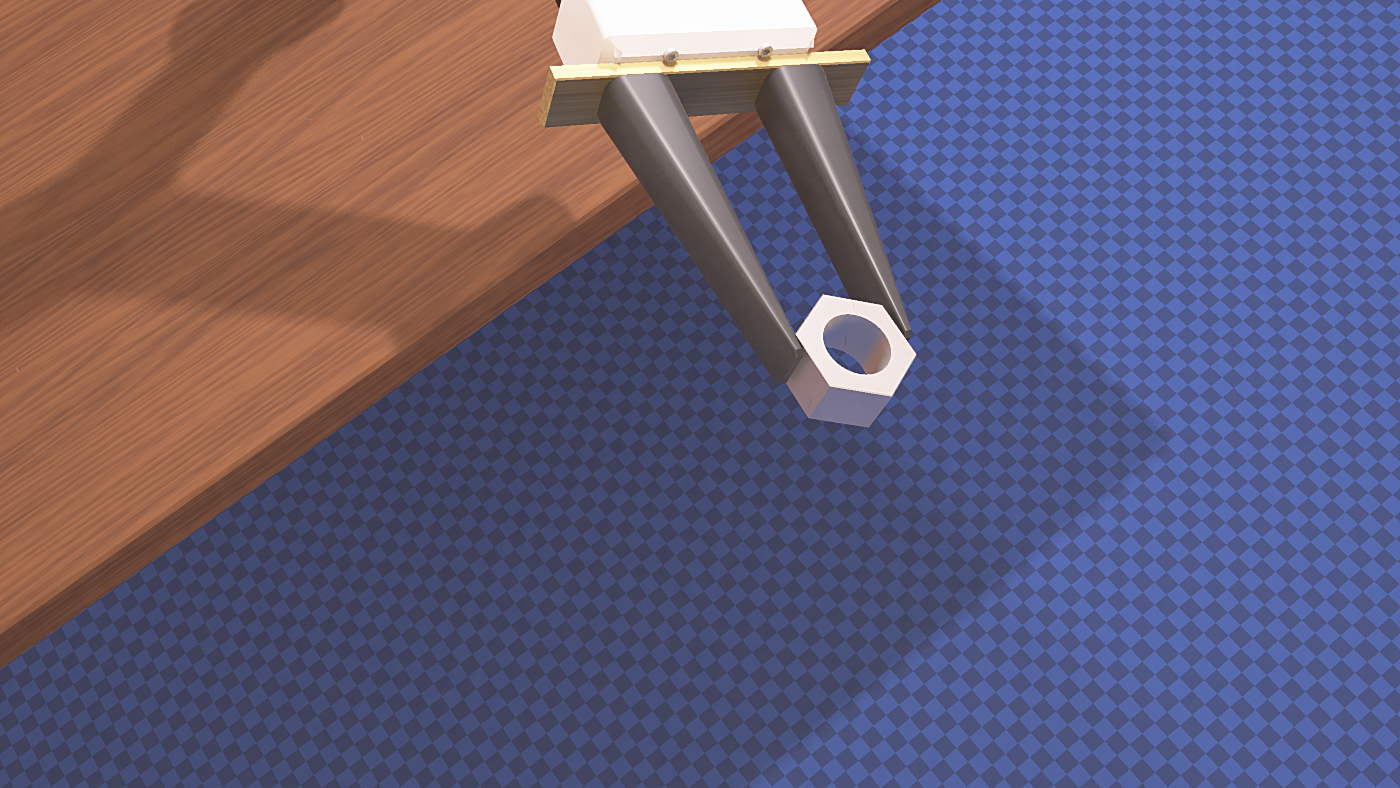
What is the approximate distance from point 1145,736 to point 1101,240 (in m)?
0.500

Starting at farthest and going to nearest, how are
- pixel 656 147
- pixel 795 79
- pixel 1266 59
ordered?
pixel 1266 59 → pixel 795 79 → pixel 656 147

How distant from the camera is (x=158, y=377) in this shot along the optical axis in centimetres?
61.6

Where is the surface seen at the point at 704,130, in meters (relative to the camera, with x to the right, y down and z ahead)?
(0.002, -0.134, 0.638)

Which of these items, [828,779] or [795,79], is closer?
[795,79]

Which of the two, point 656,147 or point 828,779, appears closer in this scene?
point 656,147

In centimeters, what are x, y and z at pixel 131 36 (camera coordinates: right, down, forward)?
(-32.0, -20.1, 70.5)

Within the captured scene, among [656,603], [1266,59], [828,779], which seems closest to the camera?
[828,779]

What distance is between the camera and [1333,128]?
1.320 metres

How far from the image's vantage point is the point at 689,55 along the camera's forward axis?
1.299 ft

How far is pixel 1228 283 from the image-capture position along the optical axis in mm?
1264

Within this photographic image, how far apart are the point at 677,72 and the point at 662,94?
1.3 centimetres

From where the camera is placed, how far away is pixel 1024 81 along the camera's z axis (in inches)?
54.50

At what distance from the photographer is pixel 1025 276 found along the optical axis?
4.237ft

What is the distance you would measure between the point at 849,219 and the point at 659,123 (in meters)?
0.064

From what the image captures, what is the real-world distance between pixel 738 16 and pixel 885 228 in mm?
946

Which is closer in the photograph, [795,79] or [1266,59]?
[795,79]

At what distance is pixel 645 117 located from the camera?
14.85 inches

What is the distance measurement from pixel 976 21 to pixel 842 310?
3.831 feet

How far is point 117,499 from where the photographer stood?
59.3 cm

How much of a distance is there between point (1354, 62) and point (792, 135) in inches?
47.07

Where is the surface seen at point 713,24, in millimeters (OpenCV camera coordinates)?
(4, -118, 399)

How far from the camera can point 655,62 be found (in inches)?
15.39
